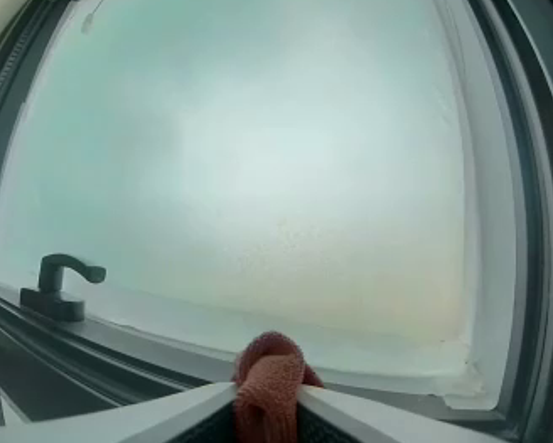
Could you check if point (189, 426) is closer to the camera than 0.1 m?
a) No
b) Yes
b
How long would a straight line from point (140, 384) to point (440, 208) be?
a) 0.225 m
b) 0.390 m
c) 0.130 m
a
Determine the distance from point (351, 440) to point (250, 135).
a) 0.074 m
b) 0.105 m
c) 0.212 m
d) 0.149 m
c
